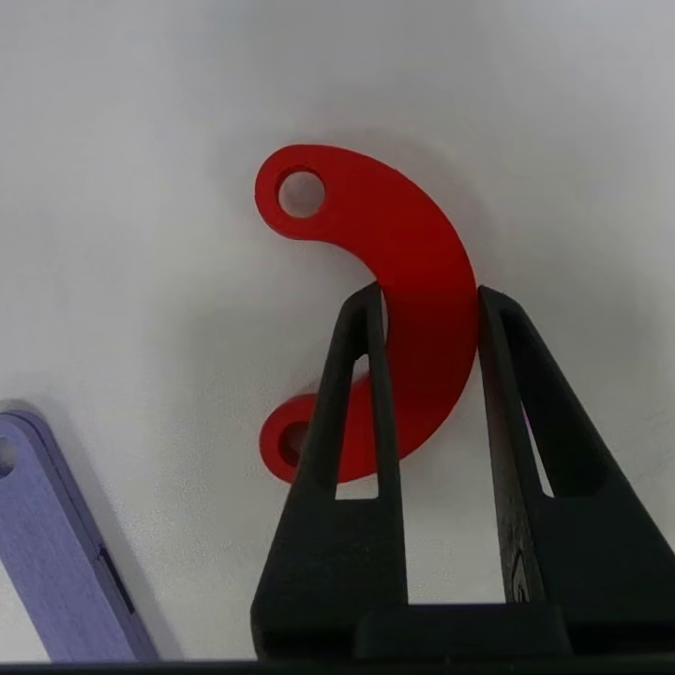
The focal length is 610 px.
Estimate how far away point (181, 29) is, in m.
0.132
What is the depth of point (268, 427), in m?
0.126
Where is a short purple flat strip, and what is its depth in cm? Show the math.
Position in the image: (43, 543)
Endpoints: (5, 570), (96, 526)
Size in the image = √((96 - 5)² + (570 - 526)²) = 101 px
Real size ≈ 2.1 cm
Depth = focal length · real size / size in the image = 610 · 2.1 / 101 = 12.7 cm
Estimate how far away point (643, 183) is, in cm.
12.7
